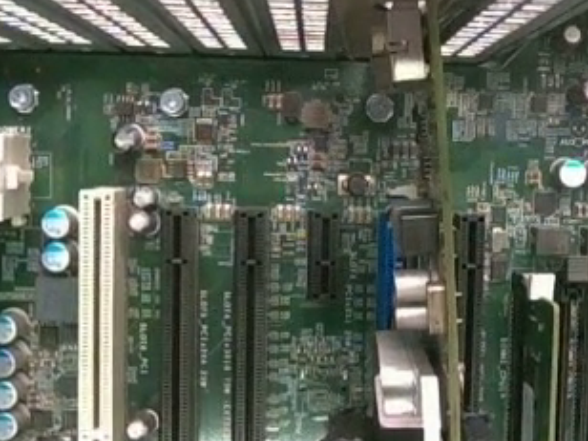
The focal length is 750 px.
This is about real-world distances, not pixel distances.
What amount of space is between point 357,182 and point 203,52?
56mm

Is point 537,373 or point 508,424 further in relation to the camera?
point 508,424

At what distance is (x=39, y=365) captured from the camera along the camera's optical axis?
22.3cm

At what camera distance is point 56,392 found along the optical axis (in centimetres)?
22.4

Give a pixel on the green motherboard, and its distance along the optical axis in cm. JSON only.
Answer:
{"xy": [239, 146], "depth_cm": 21.8}

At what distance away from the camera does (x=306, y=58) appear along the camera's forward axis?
0.21 m

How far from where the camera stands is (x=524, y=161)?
0.21 meters

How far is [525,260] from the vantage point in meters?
0.22

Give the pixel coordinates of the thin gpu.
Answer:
(438, 136)

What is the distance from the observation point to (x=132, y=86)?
217 millimetres

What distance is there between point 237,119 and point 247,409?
0.08 metres

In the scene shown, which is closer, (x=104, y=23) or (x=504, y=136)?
(x=104, y=23)

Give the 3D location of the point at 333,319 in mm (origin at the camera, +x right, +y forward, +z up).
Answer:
(12, 221, -29)

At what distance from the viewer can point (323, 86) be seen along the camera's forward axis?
216mm

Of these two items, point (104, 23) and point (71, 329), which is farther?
point (71, 329)

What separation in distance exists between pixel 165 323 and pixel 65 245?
0.04 metres

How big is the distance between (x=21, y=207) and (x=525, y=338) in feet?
0.47

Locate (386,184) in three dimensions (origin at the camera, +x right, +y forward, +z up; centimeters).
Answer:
(2.7, 21.7, 1.1)

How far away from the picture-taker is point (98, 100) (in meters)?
0.22
